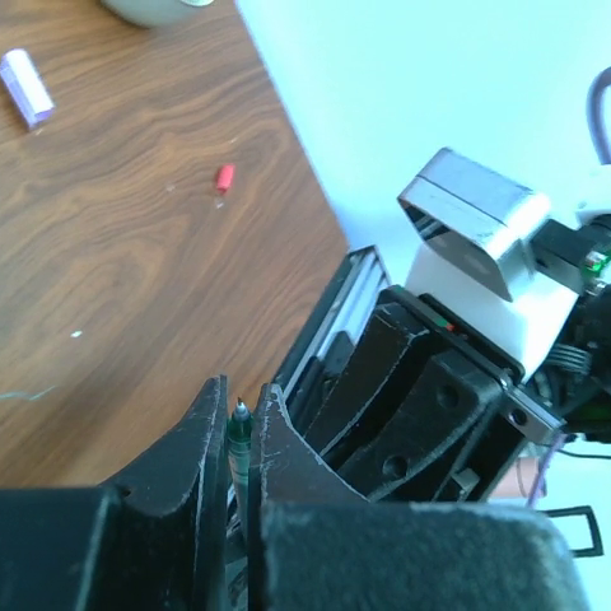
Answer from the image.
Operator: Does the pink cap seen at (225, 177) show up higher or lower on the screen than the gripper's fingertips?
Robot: higher
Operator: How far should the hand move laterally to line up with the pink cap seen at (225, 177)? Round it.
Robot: left: 3 centimeters
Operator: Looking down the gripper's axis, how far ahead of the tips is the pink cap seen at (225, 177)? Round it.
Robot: 34 centimeters
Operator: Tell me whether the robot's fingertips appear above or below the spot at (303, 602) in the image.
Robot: above
